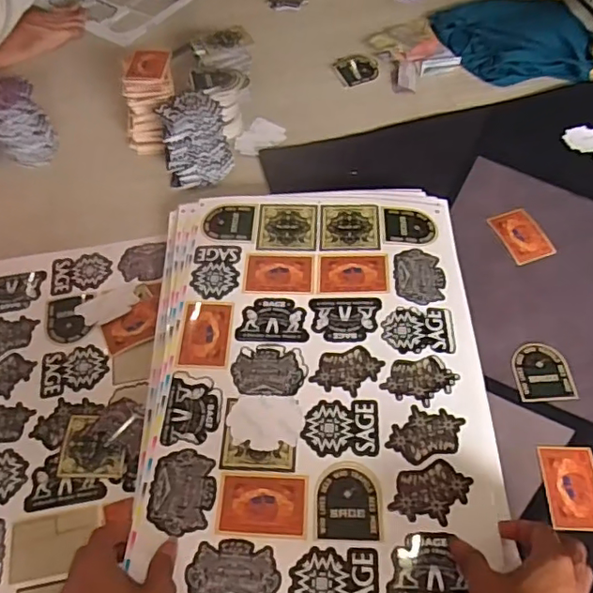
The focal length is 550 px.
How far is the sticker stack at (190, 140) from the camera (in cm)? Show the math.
Edge pixels: (188, 91), (204, 186)
True size ≈ 13.3 cm
Size in pixels = √((204 − 188)² + (186 − 91)²) = 96 px
Depth = focal length × true size ÷ size in pixels = 550 × 13.3 ÷ 96 = 76.2 cm
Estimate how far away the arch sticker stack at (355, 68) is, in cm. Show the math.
Edge pixels: (337, 75), (377, 63)
True size ≈ 7.0 cm
Size in pixels = √((377 − 337)² + (75 − 63)²) = 42 px
Depth = focal length × true size ÷ size in pixels = 550 × 7.0 ÷ 42 = 91.7 cm
